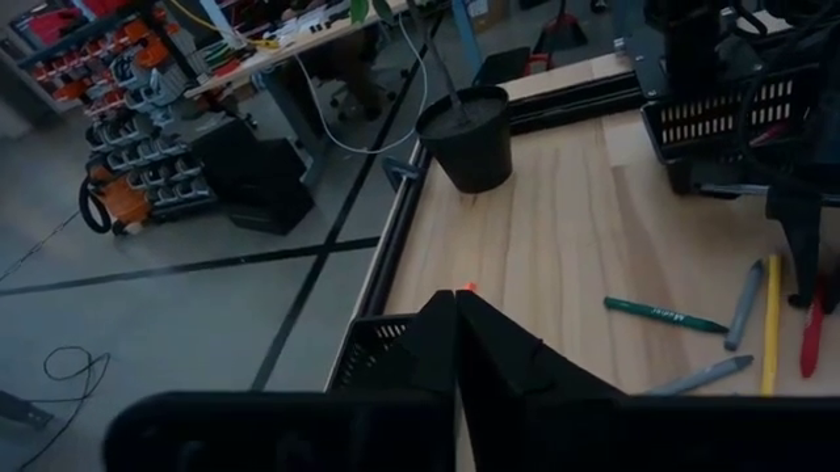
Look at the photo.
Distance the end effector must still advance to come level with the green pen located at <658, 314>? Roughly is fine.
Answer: Roughly 20 cm
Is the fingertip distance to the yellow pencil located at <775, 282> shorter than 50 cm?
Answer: Yes
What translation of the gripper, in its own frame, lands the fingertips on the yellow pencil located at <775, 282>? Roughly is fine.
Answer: Right: 26 cm, down: 8 cm, forward: 20 cm
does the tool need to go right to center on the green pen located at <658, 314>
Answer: Yes
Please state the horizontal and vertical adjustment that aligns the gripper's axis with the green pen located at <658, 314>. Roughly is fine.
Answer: Right: 18 cm, down: 12 cm
